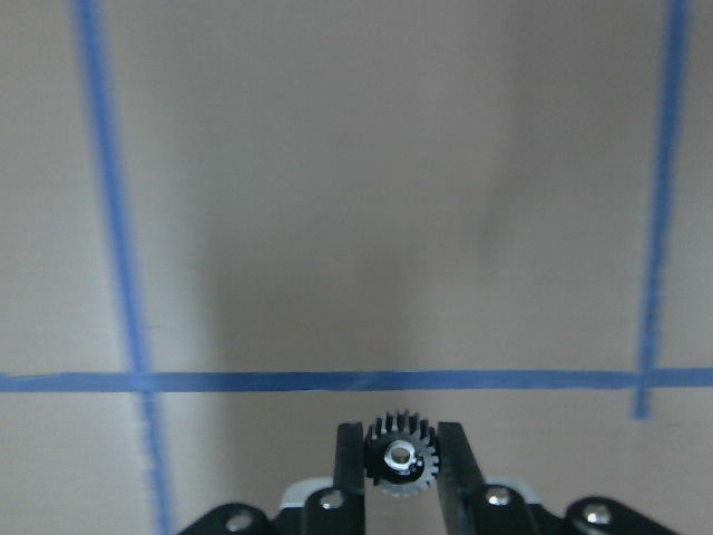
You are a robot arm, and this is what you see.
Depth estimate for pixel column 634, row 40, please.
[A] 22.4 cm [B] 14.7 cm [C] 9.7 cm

[A]

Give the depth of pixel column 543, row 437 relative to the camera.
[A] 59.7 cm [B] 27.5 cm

[B]

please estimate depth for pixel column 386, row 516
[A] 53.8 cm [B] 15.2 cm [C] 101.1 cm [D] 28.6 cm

[D]

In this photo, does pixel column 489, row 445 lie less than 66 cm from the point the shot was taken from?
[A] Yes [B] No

[A]

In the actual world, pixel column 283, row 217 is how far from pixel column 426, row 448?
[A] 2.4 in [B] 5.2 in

[B]

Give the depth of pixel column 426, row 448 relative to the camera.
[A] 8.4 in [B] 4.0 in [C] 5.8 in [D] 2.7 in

[C]

